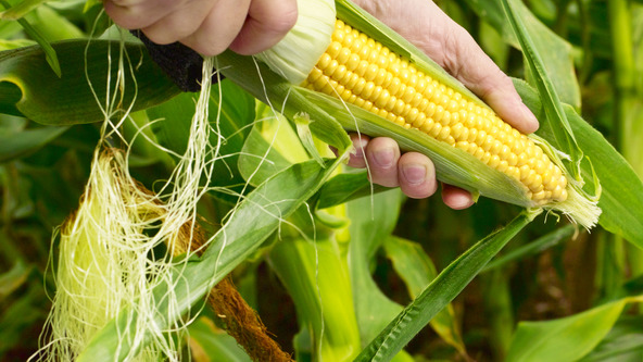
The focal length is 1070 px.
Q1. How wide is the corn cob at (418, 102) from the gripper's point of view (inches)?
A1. around 1.5 inches

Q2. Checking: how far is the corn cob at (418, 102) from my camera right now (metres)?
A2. around 0.585 metres

